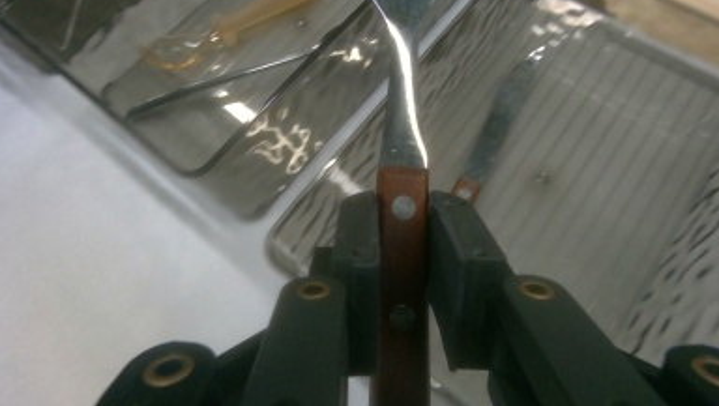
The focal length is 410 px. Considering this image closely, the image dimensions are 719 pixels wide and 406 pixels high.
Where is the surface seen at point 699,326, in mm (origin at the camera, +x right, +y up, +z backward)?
(134, -49, -157)

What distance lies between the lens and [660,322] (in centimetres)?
18.2

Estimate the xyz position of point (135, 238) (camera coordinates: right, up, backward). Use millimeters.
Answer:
(-133, -21, -243)

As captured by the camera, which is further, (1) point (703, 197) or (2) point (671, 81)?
(2) point (671, 81)

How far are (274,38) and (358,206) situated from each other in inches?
9.09

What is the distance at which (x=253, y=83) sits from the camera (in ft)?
0.886

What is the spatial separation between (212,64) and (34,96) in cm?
12.6

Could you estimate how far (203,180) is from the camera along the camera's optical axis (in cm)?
17.3

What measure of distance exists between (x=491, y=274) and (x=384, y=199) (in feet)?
0.091

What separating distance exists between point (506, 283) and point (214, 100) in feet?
0.810

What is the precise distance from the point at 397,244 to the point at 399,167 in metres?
0.016

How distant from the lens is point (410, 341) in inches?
3.42

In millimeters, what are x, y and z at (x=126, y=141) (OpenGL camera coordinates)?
(-152, 40, -266)

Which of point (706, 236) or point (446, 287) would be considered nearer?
point (446, 287)

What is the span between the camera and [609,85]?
25.2 cm

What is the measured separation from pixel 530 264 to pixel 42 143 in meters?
0.315

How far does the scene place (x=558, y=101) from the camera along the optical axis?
0.823 ft

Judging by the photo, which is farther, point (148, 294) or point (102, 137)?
point (102, 137)

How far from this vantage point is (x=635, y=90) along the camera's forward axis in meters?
0.250

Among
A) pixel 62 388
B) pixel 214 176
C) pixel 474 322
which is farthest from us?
pixel 62 388

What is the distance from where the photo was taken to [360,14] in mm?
192

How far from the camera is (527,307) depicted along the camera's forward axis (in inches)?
2.45

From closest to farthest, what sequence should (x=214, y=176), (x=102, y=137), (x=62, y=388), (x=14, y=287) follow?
1. (x=214, y=176)
2. (x=62, y=388)
3. (x=14, y=287)
4. (x=102, y=137)
